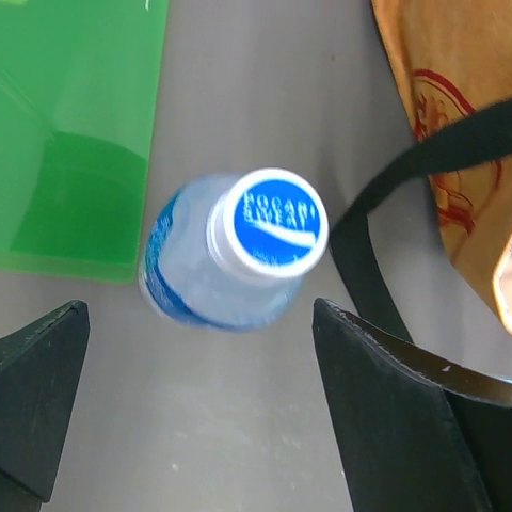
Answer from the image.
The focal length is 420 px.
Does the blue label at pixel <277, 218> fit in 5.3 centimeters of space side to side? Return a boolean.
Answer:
true
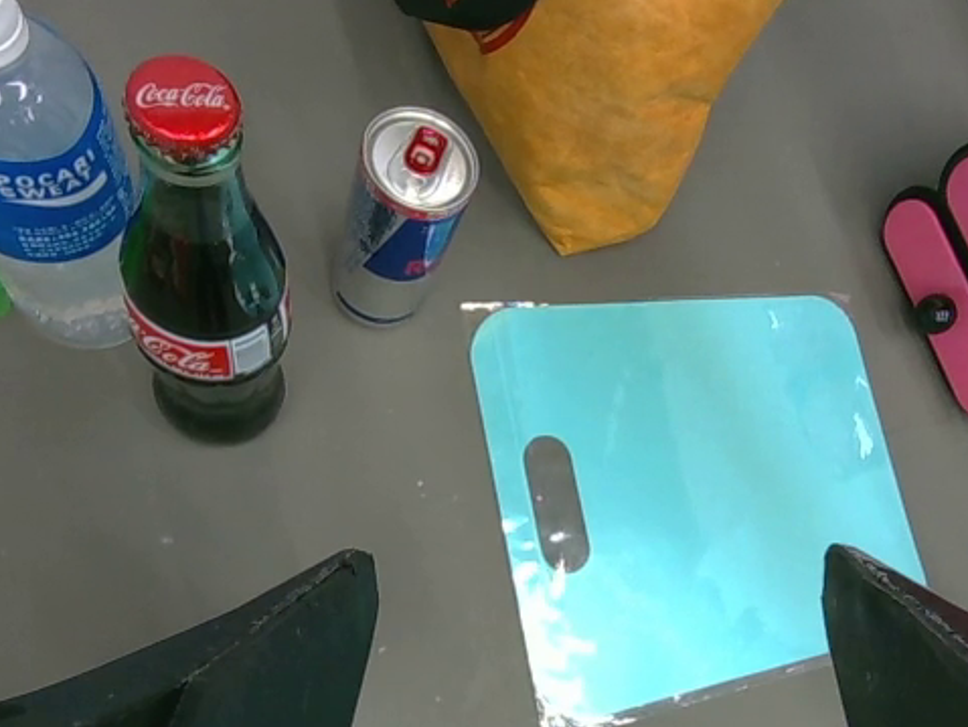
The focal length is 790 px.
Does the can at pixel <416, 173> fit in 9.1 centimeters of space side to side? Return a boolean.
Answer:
true
